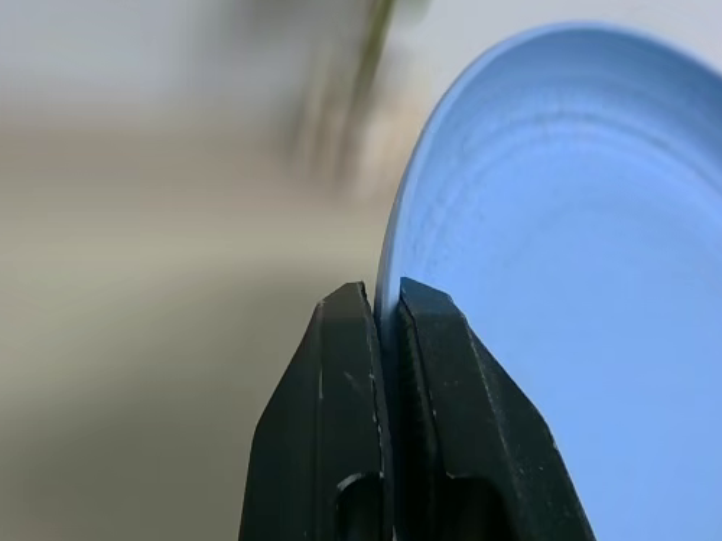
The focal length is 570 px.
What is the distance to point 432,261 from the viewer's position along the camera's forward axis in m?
0.13

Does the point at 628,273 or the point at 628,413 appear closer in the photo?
the point at 628,413

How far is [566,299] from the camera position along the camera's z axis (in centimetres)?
14.6

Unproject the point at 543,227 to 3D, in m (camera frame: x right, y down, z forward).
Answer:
(0.048, -0.012, 0.152)

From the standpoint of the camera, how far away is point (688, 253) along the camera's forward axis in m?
0.18

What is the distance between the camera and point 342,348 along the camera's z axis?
2.90 inches

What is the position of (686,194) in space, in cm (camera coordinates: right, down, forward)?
(10.3, -2.5, 18.5)

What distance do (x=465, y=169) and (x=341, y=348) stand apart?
8.0 centimetres

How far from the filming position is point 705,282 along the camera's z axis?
17.9 cm

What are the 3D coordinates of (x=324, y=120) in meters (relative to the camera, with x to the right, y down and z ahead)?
(-0.033, -0.131, 0.491)

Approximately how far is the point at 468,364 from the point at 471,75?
87 mm

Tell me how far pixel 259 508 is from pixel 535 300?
98 millimetres

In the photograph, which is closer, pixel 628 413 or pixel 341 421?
pixel 341 421

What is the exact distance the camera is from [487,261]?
13.7 centimetres

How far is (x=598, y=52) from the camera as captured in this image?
164 millimetres

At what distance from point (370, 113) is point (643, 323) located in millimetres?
359

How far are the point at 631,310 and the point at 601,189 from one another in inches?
1.43

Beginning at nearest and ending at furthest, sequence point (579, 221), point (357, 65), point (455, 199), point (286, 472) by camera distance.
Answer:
1. point (286, 472)
2. point (455, 199)
3. point (579, 221)
4. point (357, 65)

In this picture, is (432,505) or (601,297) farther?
(601,297)

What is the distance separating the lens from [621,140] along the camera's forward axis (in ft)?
0.57

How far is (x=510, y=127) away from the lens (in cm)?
15.0

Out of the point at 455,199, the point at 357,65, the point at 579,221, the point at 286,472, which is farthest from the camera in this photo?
the point at 357,65

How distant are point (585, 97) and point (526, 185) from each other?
0.04 meters
